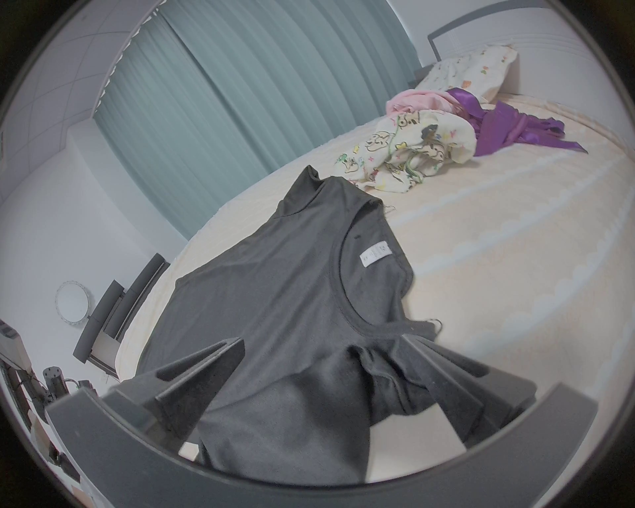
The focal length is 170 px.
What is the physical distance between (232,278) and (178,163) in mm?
2086

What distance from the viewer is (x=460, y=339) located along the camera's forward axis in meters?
0.084

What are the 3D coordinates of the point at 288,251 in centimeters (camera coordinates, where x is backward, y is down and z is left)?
(-25.6, -0.4, 4.3)

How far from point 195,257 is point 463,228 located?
30.66 inches

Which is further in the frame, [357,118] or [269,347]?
[357,118]

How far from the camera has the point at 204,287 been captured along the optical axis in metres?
0.333

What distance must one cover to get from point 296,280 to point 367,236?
0.319 feet

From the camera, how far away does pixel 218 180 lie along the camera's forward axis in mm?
1609

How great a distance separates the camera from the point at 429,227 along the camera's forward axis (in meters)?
0.160

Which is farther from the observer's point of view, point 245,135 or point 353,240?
point 245,135

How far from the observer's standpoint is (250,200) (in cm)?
77.9

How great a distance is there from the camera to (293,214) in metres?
0.337

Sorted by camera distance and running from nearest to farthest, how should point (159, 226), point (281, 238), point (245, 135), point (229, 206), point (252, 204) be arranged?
point (281, 238), point (252, 204), point (229, 206), point (245, 135), point (159, 226)

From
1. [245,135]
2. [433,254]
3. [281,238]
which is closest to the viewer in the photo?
[433,254]

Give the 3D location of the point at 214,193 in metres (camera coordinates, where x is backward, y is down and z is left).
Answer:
(-1.717, -0.692, 1.165)

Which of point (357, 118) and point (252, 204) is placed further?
point (357, 118)

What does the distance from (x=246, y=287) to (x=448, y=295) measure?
0.249 m

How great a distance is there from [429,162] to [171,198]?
2.621 meters

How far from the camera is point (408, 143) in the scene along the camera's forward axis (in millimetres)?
195

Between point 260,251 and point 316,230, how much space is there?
0.118 metres

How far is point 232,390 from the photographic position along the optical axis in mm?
133

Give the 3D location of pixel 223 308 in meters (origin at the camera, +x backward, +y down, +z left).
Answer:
(-0.243, 0.085, 0.146)

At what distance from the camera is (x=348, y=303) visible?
0.148 m
